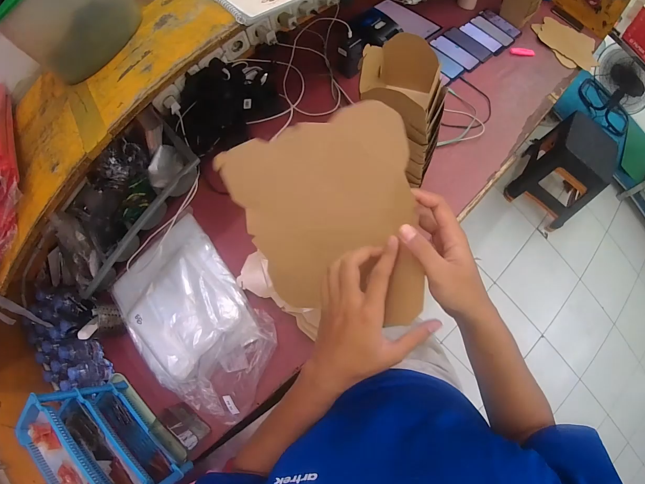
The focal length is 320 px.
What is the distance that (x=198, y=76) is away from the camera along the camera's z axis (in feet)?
2.47

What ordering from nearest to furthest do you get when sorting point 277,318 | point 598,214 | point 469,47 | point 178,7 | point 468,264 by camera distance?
point 468,264
point 178,7
point 277,318
point 469,47
point 598,214

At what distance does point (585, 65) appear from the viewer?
751 mm

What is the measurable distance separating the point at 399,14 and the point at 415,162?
673mm

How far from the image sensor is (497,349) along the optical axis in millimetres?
295

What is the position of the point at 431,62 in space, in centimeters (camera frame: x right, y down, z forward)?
(15.5, -26.6, 40.2)

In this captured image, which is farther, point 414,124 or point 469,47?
point 469,47

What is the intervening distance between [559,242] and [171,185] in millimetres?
1694

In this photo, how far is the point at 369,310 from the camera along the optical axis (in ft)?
1.03

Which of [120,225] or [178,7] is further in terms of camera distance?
[120,225]

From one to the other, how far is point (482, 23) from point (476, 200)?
2.277ft

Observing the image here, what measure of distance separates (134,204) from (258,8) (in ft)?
1.80

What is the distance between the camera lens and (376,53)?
41.6cm

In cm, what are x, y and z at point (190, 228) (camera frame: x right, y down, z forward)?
(-32.0, -3.1, 73.5)

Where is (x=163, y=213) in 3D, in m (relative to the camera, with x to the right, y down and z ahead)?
(-0.411, -0.071, 0.754)

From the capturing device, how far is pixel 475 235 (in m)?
1.47

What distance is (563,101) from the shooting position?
1367 mm

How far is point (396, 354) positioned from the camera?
313 millimetres

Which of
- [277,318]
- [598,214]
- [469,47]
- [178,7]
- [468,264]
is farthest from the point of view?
[598,214]

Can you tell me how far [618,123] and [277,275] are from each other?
2.22m

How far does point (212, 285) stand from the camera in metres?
0.67

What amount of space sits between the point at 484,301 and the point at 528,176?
1.36 metres

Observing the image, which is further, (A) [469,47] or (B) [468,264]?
(A) [469,47]
